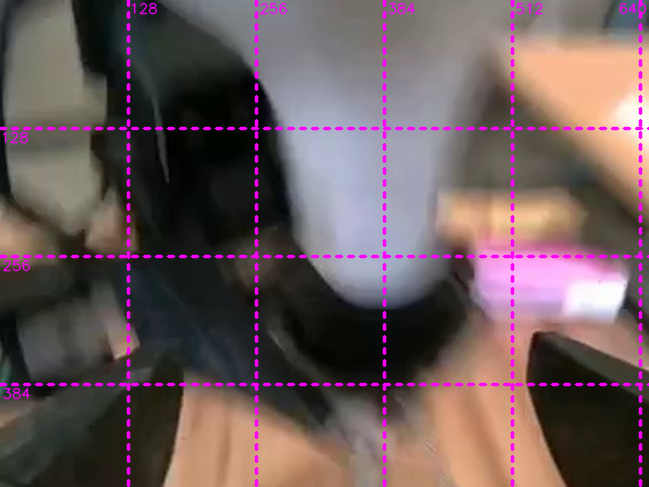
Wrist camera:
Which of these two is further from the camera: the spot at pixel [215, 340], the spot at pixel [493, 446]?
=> The spot at pixel [493, 446].
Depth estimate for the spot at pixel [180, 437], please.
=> 0.451 m.
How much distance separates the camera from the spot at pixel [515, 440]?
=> 0.457 m.
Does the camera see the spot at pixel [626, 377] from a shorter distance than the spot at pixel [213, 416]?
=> Yes.
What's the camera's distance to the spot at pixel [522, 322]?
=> 0.562 m.
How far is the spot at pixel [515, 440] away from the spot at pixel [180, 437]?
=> 0.261 m.
